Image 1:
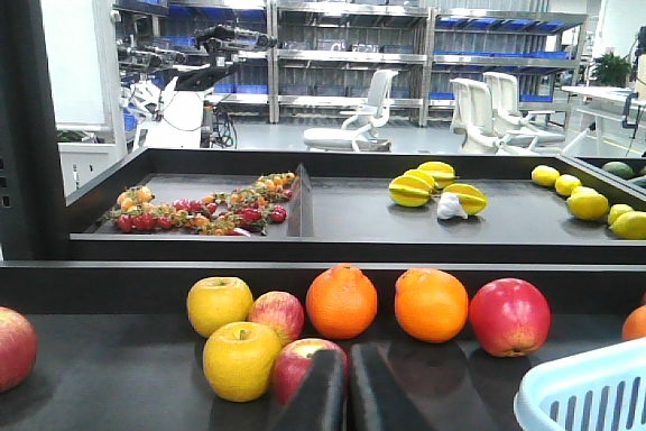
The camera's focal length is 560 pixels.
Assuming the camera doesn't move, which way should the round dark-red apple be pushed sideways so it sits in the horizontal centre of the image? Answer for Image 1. Left.
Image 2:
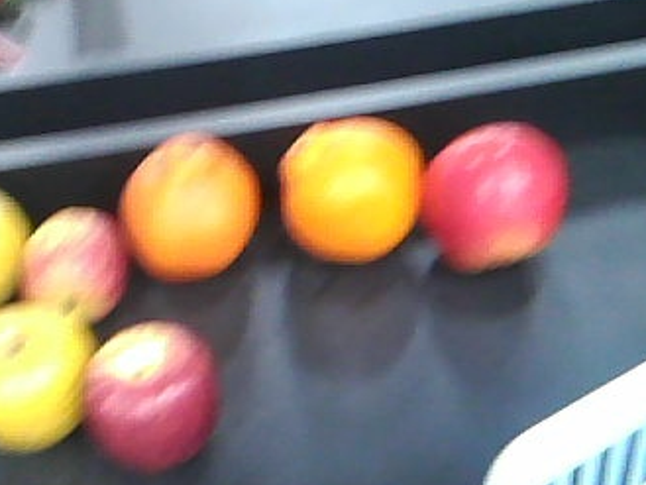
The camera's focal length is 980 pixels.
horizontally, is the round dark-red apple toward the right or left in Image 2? Right.
